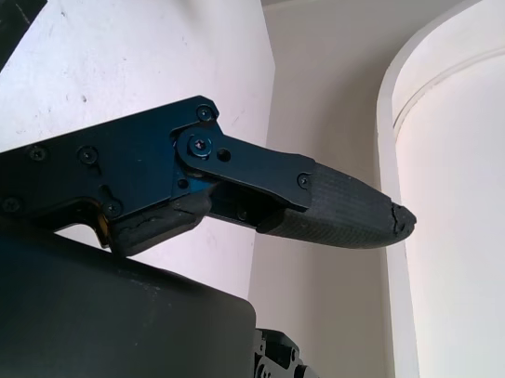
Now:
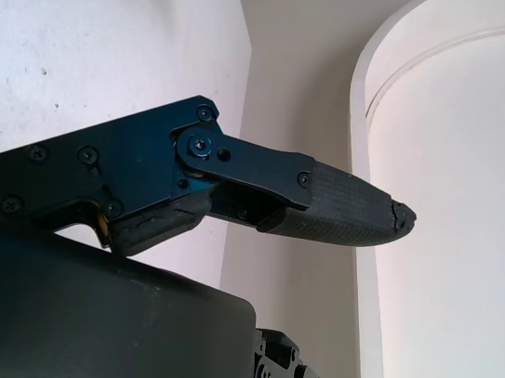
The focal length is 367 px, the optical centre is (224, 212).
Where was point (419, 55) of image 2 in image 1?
[448, 68]
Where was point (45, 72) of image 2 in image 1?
[85, 99]
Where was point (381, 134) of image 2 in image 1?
[409, 149]
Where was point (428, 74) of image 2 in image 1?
[457, 88]
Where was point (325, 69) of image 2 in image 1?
[350, 84]
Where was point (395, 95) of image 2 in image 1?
[423, 109]
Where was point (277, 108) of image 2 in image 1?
[302, 124]
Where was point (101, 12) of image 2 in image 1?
[138, 35]
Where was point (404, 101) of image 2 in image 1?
[432, 115]
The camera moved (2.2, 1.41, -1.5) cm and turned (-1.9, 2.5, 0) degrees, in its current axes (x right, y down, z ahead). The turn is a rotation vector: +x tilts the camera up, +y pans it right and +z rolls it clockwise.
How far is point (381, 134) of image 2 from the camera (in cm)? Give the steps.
Same point in image 1: (409, 149)
Lens distortion: small
With the camera's turn undone = (409, 149) rotated by (1.9, -2.5, 0) degrees = (390, 138)
Parallax in x = 390 − 381 = 9 px, too small to triangulate
Estimated depth ≈ 102.8 cm
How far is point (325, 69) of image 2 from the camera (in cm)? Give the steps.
Same point in image 1: (350, 84)
Lens distortion: small
With the camera's turn undone = (350, 84) rotated by (1.9, -2.5, 0) degrees = (334, 72)
Parallax in x = 334 − 325 = 9 px, too small to triangulate
Estimated depth ≈ 101.7 cm
